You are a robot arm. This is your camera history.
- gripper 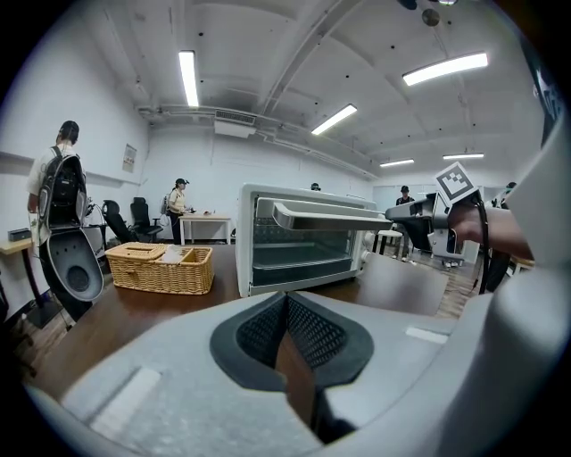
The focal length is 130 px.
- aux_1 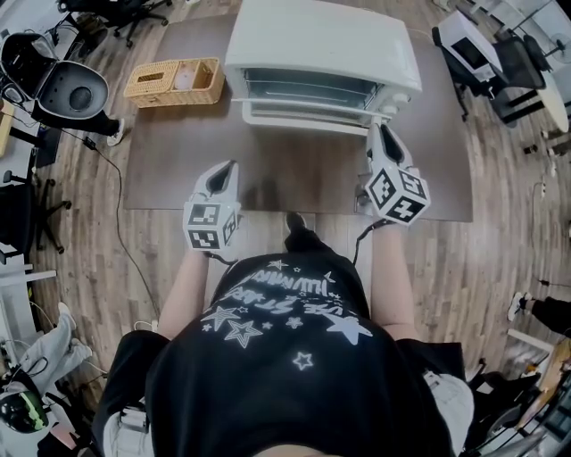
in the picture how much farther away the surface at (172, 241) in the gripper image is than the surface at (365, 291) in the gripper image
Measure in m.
2.40
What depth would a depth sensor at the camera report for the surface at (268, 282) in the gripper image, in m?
0.31
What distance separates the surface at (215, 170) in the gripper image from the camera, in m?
3.12
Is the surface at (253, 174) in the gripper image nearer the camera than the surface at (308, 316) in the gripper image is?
no
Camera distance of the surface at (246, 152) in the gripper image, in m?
3.38
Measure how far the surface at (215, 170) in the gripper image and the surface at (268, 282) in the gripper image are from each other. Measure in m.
3.70
